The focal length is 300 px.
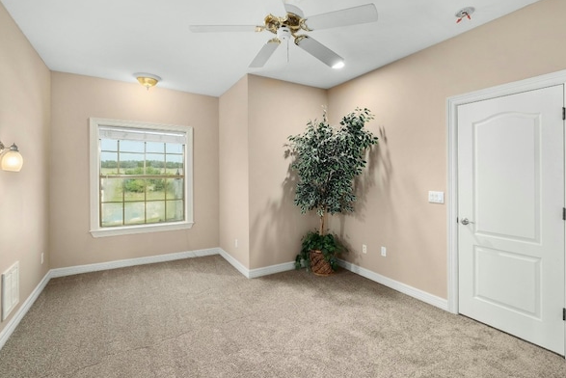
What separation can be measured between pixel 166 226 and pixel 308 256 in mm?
2268

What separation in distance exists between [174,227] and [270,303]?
2.32 m

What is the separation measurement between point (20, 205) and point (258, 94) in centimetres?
282

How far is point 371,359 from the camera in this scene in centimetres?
213

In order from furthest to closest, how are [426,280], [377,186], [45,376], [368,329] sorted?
[377,186], [426,280], [368,329], [45,376]

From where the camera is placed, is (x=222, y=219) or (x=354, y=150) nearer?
(x=354, y=150)

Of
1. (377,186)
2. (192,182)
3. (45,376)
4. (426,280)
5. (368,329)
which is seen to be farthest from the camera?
(192,182)

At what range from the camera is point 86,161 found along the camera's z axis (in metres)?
4.13

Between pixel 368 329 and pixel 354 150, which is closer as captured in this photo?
pixel 368 329

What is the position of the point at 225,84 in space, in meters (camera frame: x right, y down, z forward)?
(-0.84, -1.52, 4.36)

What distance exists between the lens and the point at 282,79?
4132mm

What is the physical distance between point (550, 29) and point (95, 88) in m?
4.98

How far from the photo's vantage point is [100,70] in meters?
3.88

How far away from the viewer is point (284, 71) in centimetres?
383

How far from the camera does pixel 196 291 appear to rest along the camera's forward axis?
3471 millimetres

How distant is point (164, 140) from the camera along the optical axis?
184 inches

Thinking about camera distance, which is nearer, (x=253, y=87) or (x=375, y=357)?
(x=375, y=357)

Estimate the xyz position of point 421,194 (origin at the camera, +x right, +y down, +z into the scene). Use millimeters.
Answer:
(1503, 60, 3140)

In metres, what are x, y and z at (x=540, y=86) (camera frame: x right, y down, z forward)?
(1.99, -0.79, 2.23)

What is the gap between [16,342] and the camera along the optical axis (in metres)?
2.41

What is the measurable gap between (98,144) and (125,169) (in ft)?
1.58

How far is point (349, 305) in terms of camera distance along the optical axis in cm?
305

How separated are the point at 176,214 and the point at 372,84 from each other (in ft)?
11.7
